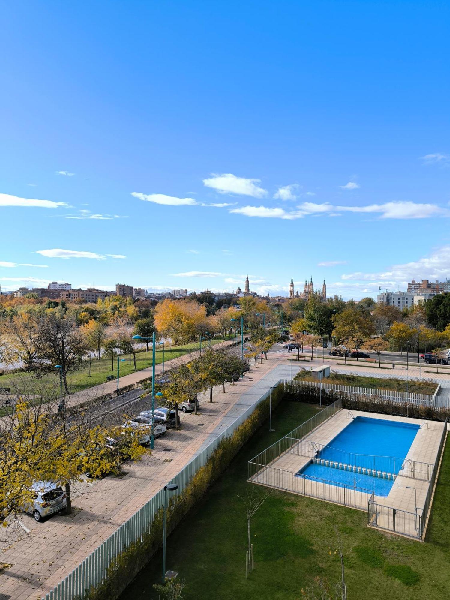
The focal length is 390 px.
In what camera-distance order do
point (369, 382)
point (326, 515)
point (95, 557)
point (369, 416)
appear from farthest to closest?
point (369, 382) → point (369, 416) → point (326, 515) → point (95, 557)

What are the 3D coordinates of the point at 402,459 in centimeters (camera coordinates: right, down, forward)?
(932, 837, 2033)

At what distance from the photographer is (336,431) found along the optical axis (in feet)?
78.7

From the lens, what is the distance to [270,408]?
79.6 feet

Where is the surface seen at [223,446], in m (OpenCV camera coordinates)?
(-0.09, 6.76, 17.88)

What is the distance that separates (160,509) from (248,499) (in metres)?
4.54

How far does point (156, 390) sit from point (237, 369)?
9.48 metres

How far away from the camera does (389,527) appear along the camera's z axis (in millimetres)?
13578

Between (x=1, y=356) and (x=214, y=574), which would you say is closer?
(x=214, y=574)

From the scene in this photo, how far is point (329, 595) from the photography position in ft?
32.5

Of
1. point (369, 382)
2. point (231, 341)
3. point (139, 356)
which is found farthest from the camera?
point (231, 341)

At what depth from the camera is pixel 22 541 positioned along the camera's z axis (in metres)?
12.7

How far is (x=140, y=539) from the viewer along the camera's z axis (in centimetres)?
1123

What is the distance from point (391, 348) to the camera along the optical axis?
187 ft

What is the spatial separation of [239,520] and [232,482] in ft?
9.73

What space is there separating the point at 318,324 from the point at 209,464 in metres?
46.0

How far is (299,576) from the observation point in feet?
36.3

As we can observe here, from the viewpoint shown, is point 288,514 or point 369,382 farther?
point 369,382

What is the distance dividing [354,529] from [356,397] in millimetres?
16404

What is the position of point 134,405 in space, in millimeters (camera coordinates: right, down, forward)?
(-6644, 7723, 28391)

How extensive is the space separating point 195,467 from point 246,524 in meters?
2.87

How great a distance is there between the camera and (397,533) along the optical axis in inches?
524

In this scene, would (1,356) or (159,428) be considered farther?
(1,356)
